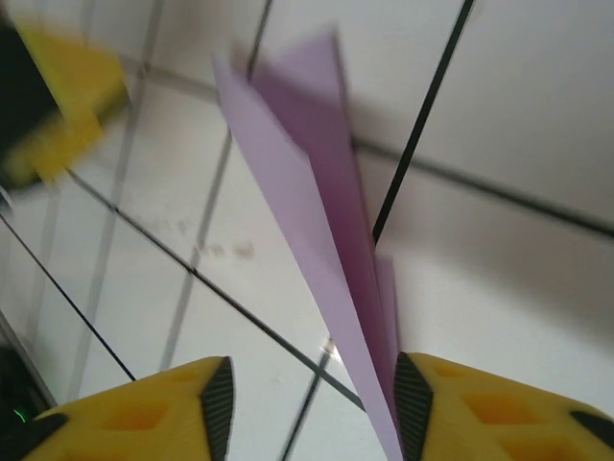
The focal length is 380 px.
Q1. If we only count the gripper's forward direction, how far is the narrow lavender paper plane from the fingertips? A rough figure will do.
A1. Approx. 5 inches.

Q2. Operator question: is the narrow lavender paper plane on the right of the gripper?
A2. Nope.

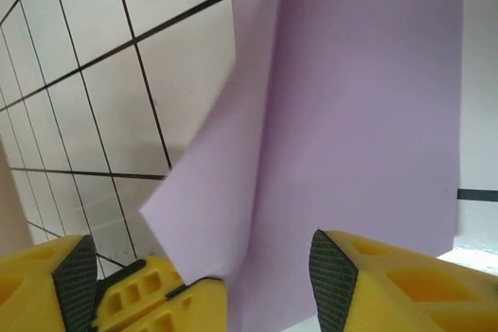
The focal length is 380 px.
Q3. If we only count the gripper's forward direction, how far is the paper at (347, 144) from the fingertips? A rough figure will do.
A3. Approx. 3 inches.

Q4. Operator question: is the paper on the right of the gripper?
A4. Yep.

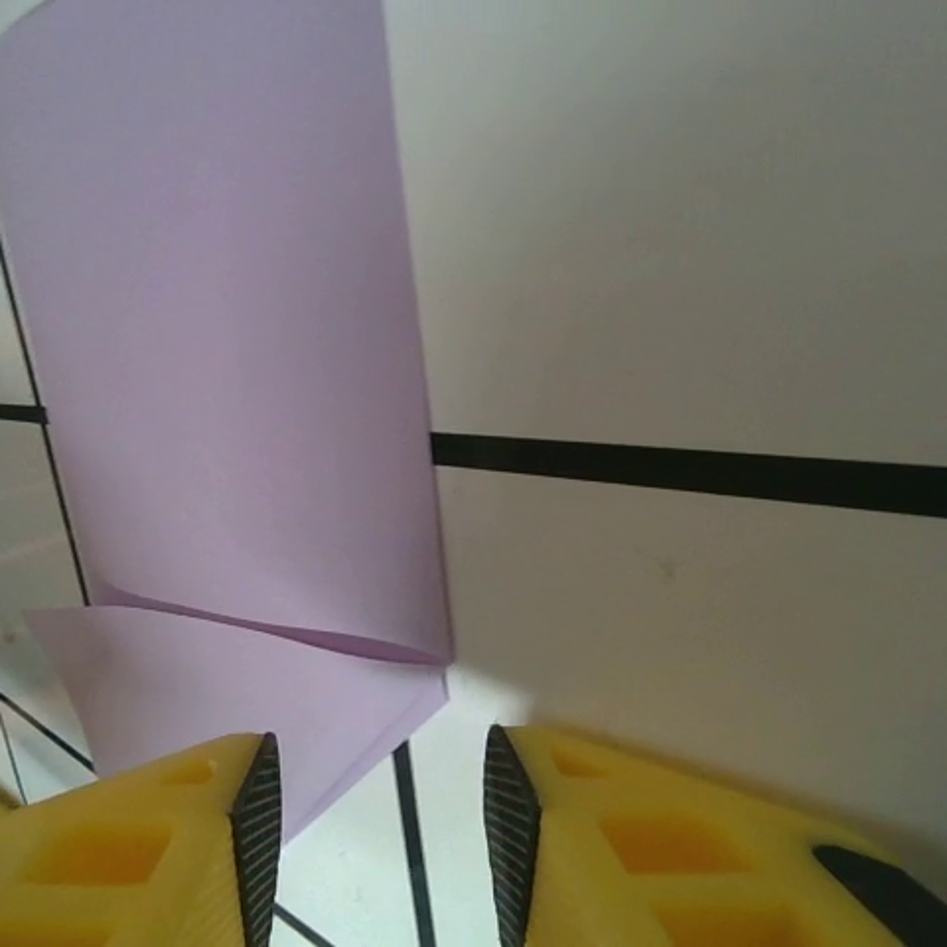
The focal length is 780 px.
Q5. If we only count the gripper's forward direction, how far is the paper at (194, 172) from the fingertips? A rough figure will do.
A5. Approx. 2 inches.

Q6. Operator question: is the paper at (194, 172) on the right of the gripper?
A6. Nope.

